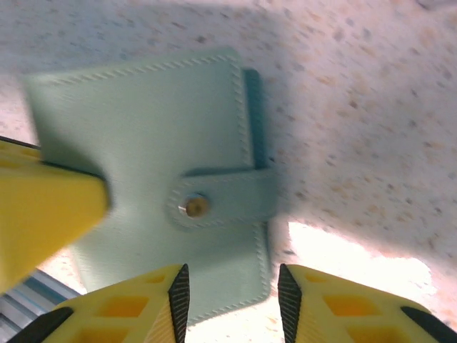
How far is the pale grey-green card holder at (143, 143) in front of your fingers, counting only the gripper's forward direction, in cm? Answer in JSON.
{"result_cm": 2.5}

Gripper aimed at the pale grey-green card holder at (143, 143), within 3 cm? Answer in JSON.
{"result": false}

